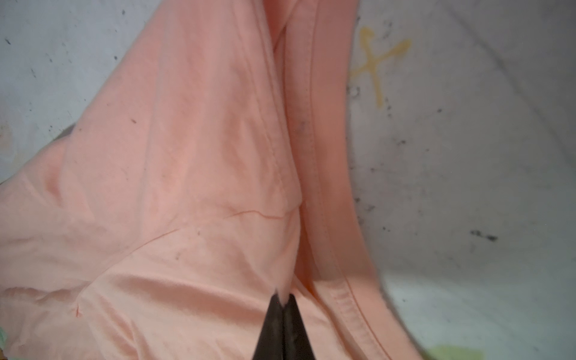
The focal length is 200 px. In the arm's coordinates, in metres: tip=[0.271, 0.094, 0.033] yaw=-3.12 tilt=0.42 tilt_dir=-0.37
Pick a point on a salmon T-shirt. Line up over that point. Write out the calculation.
Salmon T-shirt: pixel (184, 209)
Spot straight below the gripper: (289, 286)
Gap right in the picture: about -0.051 m
Gap up in the picture: about 0.038 m
Picture right, in the arm's axes = (cos(yaw), sin(yaw)) = (cos(-3.12), sin(-3.12)) = (-1.000, -0.022)
Picture up, in the arm's axes = (-sin(yaw), cos(yaw)) = (0.022, -1.000)
Move = gap right * picture right + gap up * picture up = -0.051 * (-1.000, -0.022) + 0.038 * (0.022, -1.000) = (0.052, -0.037) m
New position = tip + move = (0.271, 0.094) + (0.052, -0.037) = (0.323, 0.057) m
Length of the move = sqrt(0.052^2 + (-0.037)^2) = 0.064 m
Lined up before the move (within 0.02 m)? 0.064 >= 0.02, so no
